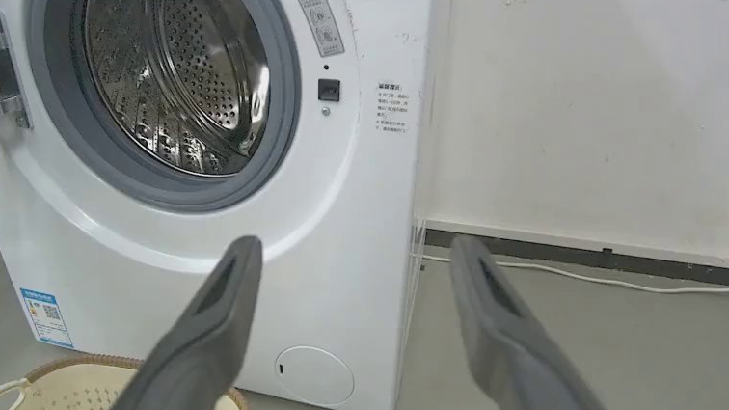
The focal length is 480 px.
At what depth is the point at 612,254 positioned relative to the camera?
1.048m

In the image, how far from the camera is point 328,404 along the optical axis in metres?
0.667

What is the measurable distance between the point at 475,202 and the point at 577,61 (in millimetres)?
342

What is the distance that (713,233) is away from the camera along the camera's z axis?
98.8 centimetres

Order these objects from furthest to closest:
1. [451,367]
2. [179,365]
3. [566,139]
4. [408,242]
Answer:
1. [566,139]
2. [451,367]
3. [408,242]
4. [179,365]

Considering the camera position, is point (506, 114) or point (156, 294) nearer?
point (156, 294)

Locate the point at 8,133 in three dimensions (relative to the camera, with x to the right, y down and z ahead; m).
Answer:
(-0.461, -0.093, 0.586)

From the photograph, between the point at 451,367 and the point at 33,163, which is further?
the point at 451,367

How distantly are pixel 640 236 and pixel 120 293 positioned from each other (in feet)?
3.311

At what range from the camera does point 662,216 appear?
0.995 metres

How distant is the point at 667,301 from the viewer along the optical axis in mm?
978

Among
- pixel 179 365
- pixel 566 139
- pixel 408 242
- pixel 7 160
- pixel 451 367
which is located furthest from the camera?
pixel 566 139

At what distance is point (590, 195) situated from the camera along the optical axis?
1.008m

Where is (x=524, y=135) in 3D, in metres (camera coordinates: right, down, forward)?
(0.324, -0.141, 0.982)

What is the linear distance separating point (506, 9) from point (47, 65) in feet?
2.460

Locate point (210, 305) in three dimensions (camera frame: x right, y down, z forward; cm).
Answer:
(-3.0, 2.0, 9.1)

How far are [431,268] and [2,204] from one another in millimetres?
794

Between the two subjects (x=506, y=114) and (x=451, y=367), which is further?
(x=506, y=114)

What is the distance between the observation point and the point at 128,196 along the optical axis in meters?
0.602

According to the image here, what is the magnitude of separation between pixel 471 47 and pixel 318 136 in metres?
0.547

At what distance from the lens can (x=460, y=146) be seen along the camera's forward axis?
1019 mm

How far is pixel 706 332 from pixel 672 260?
0.581ft

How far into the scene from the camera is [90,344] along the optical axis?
2.371ft
